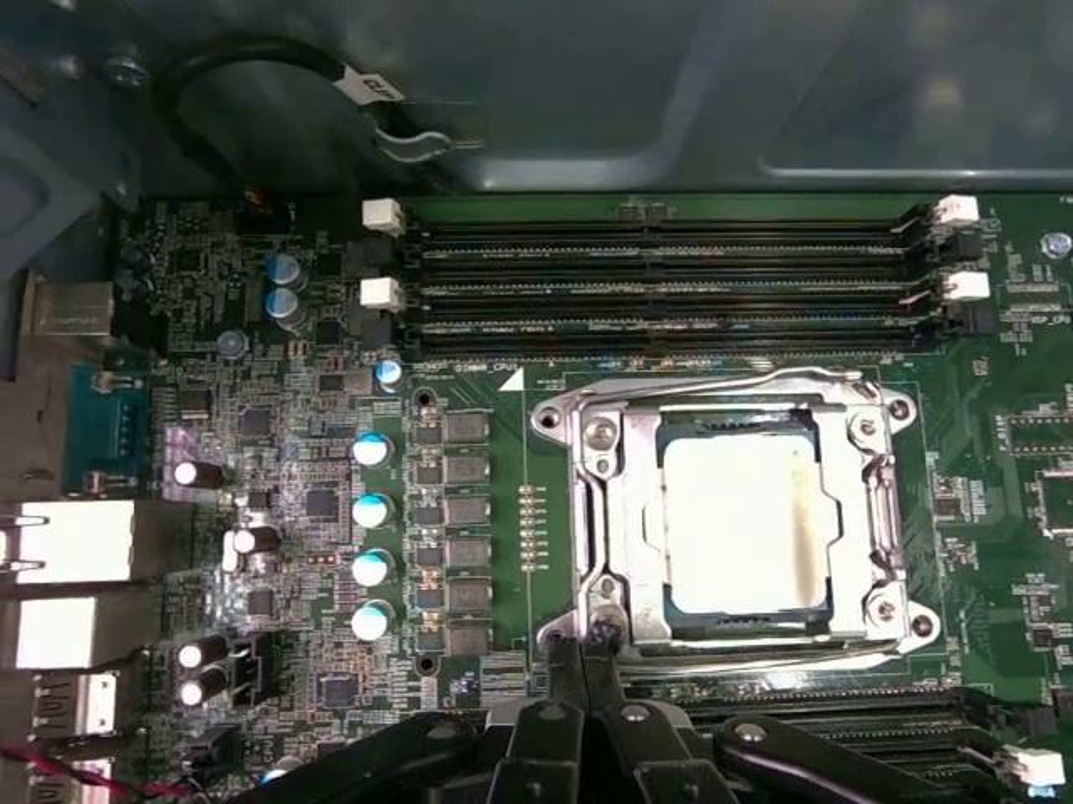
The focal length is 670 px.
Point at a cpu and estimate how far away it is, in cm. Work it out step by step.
Position in the image: (748, 520)
Endpoints: (745, 432), (754, 613)
Size in the image = sqrt((754 - 745)^2 + (613 - 432)^2) = 181 px
Real size ≈ 4.4 cm
Distance from the camera = focal length * real size / size in the image = 670 * 4.4 / 181 = 16.3 cm
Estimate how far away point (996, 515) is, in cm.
17.6
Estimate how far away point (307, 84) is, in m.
0.138
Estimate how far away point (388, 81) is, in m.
0.142
